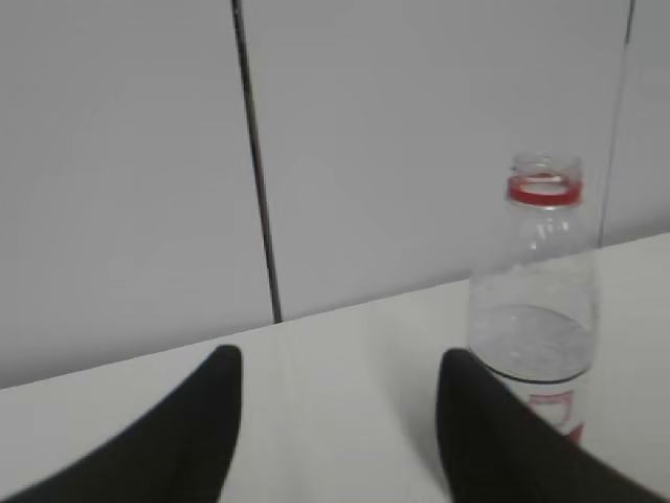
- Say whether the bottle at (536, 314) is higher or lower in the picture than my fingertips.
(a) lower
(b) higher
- b
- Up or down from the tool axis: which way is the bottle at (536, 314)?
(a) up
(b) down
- b
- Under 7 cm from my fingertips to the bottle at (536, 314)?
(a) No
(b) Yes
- a
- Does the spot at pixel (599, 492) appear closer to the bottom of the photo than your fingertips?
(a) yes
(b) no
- a
